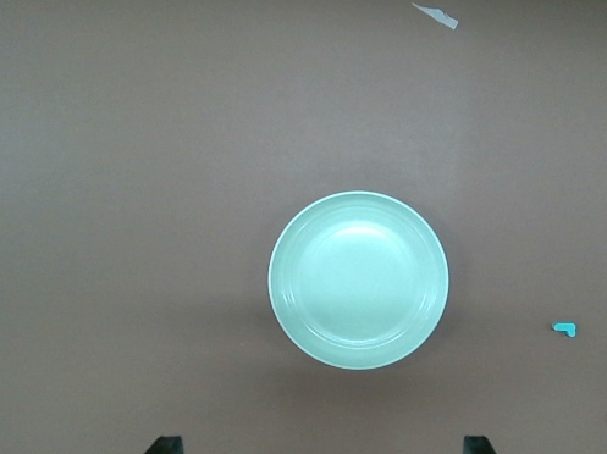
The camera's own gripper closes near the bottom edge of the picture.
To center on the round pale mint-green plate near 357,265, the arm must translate right.
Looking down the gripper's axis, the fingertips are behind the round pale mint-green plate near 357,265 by 379 mm.
